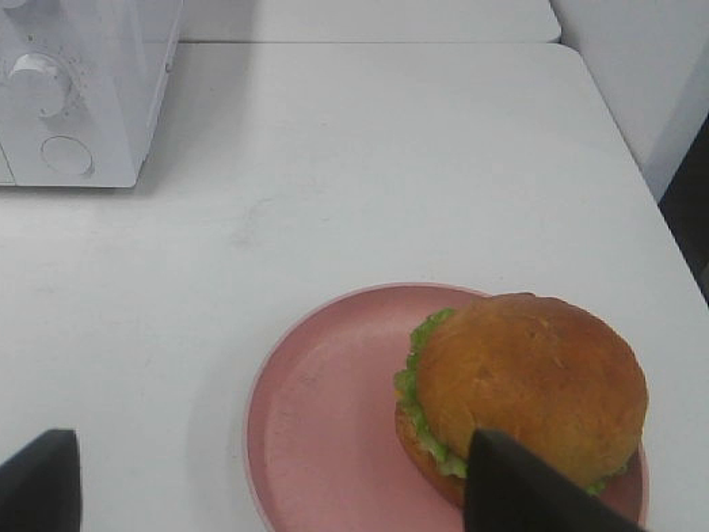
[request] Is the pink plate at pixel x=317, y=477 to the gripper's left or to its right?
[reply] Right.
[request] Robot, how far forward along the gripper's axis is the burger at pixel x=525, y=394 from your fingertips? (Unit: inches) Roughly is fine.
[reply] ~6 in.
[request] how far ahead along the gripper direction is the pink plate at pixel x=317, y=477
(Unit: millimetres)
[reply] ~210 mm.
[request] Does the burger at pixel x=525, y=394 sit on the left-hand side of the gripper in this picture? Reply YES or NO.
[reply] NO.
